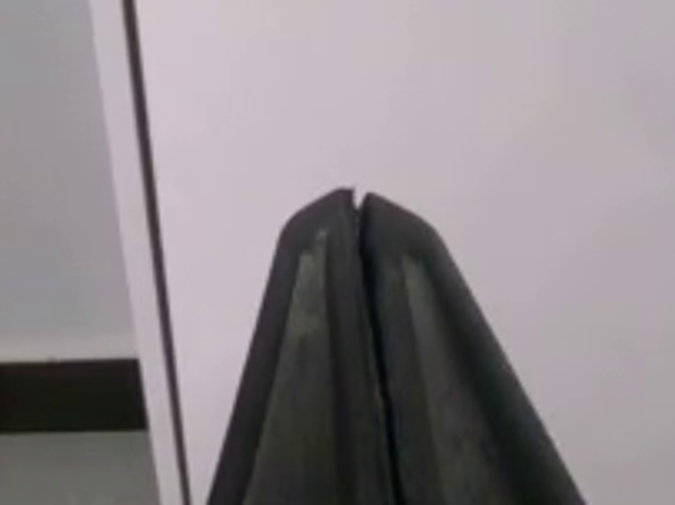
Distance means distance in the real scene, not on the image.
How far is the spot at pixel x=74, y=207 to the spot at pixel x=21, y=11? 126 mm.
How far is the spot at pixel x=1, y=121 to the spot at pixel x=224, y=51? 329 mm.
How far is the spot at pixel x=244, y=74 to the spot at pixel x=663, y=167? 133 mm.
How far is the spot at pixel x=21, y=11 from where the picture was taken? 557 mm.
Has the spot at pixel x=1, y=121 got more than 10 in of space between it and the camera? Yes.
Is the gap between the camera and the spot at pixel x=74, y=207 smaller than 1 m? Yes.
